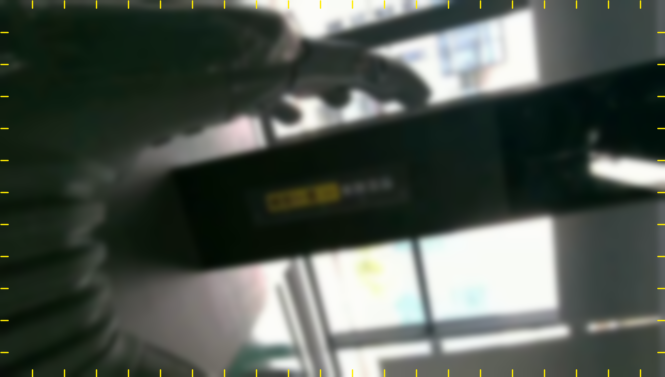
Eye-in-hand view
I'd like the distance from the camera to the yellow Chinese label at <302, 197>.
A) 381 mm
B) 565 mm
A
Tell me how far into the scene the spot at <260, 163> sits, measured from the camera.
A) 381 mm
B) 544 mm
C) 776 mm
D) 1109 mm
A
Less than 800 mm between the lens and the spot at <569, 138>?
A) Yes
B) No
A
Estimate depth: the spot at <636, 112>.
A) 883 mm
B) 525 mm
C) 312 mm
C
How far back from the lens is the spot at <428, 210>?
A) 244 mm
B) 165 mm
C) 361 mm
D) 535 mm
C
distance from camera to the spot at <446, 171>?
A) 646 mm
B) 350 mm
B
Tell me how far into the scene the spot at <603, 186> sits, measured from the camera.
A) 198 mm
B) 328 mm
B
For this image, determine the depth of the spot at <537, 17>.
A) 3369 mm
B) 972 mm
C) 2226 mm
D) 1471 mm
D
